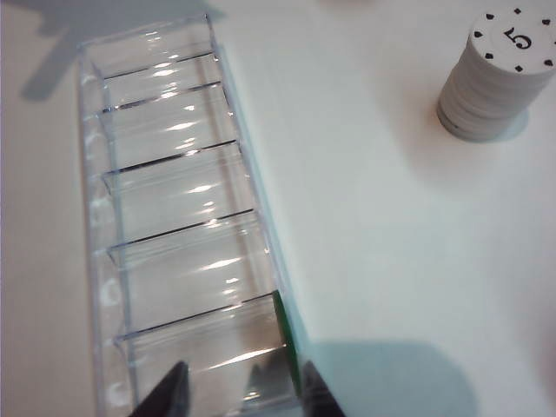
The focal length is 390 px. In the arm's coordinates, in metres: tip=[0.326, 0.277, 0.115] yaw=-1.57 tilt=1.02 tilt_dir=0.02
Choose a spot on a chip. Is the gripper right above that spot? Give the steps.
Chip: at (287, 341)
Where the gripper would land: (266, 380)
Offset right in the image ≈ 0.008 m
Offset up in the image ≈ 0.013 m
Image right, in the arm's axes = (cos(yaw), sin(yaw)) = (cos(-1.57), sin(-1.57)) = (0.001, -1.000)
Image up, in the arm's axes = (-sin(yaw), cos(yaw)) = (1.000, 0.001)
Move = offset right × image right + offset up × image up = 0.008 × (0.001, -1.000) + 0.013 × (1.000, 0.001) = (0.013, -0.008) m
Target = tip + move = (0.326, 0.277) + (0.013, -0.008) = (0.339, 0.269) m
Length of the move = √(0.013² + (-0.008)²) = 0.015 m
Lined up (within 0.02 m)? 0.015 < 0.02, so yes
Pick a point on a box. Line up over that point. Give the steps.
Box: at (166, 179)
Where the gripper would land: (266, 380)
Offset right in the image ≈ -0.058 m
Offset up in the image ≈ 0.096 m
Image right, in the arm's axes = (cos(yaw), sin(yaw)) = (cos(-1.57), sin(-1.57)) = (0.001, -1.000)
Image up, in the arm's axes = (-sin(yaw), cos(yaw)) = (1.000, 0.001)
Move = offset right × image right + offset up × image up = -0.058 × (0.001, -1.000) + 0.096 × (1.000, 0.001) = (0.096, 0.058) m
Target = tip + move = (0.326, 0.277) + (0.096, 0.058) = (0.422, 0.335) m
Length of the move = √(0.096² + 0.058²) = 0.112 m
Already lined up (within 0.02 m)? 0.112 ≥ 0.02, so no
